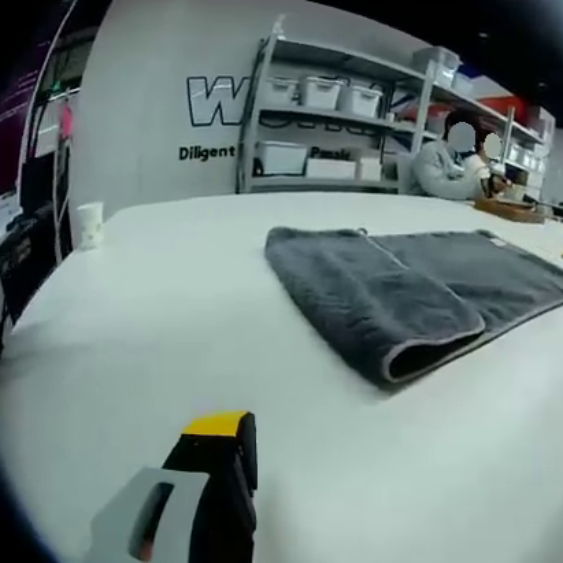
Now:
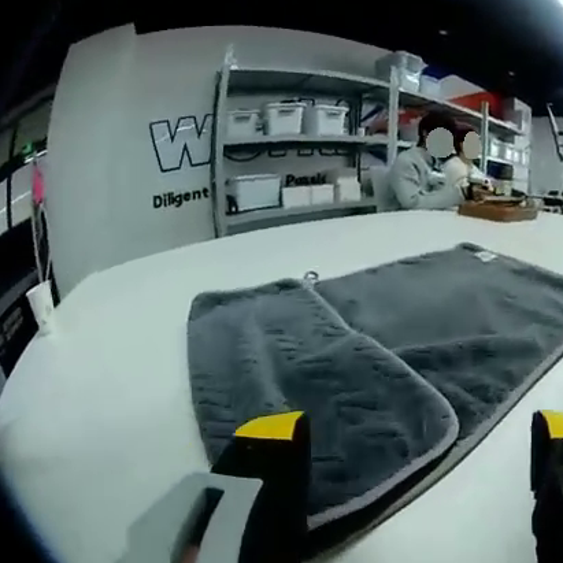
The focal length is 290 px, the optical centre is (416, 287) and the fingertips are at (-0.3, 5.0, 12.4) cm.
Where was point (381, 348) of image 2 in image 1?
[432, 278]
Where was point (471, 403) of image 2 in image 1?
[490, 316]
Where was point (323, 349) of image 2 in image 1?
[393, 272]
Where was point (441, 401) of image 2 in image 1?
[473, 310]
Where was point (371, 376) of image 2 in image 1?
[429, 289]
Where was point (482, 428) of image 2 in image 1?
[497, 330]
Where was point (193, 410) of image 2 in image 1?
[290, 298]
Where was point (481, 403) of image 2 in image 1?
[496, 318]
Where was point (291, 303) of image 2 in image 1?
[354, 245]
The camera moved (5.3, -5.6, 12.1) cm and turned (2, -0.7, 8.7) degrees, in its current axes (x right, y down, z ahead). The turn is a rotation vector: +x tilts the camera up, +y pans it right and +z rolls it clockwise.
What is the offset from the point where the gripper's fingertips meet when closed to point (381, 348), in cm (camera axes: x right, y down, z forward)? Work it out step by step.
Match in image 1: (432, 278)
Lens distortion: small
Corrected for the turn = (432, 278) rotated by (-2, 0.7, -8.7) degrees = (435, 285)
Parallax in y = 285 - 348 = -63 px
Pixels from centre = 285 - 287 = -2 px
Depth = (focal length * move down - pixels from centre * move ahead) / parallax = (290 * (-5.6) - (-2) * 12.1) / (-63) = (-1624 - (-24.2)) / (-63) = -1599.8 / (-63) = 25.4 cm
Right of the camera = (x - centre x) * depth / focal length = (381 - 416) * 25.4 / 290 = -3.1 cm
Down from the camera = (y - centre y) * depth / focal length = (348 - 287) * 25.4 / 290 = 5.3 cm
Offset = (right, down, depth) - fingertips = (-3.1, 5.3, 25.4) - (-0.3, 5.0, 12.4) = (-2.8, 0.3, 13.0) cm
Between the fingers? no
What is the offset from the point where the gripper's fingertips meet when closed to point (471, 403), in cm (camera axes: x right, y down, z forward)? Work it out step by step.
Match in image 1: (490, 316)
Lens distortion: too large to triangulate
Estimated depth ≈ 20.0 cm
Right of the camera ≈ 4.1 cm
Down from the camera ≈ 8.5 cm
Offset = (right, down, depth) - fingertips = (4.1, 8.5, 20.0) - (-0.3, 5.0, 12.4) = (4.4, 3.5, 7.6) cm
Between the fingers? no
